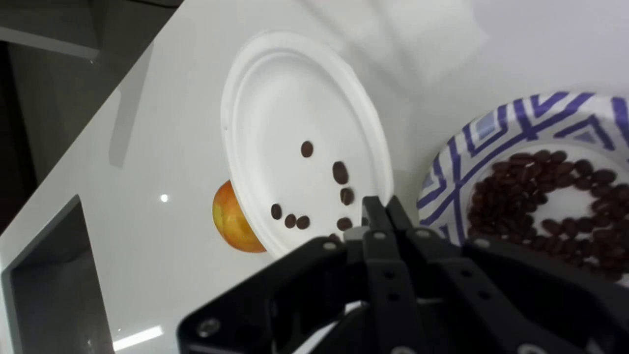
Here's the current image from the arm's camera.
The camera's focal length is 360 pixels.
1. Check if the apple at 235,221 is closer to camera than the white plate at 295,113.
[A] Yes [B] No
[B] No
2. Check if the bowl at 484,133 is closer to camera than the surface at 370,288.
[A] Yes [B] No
[B] No
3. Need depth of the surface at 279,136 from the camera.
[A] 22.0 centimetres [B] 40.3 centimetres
[A] 22.0 centimetres
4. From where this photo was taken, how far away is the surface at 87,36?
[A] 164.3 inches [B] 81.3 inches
[B] 81.3 inches
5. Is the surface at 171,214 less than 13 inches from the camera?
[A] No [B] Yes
[A] No
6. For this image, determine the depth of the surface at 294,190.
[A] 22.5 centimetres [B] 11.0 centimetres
[A] 22.5 centimetres
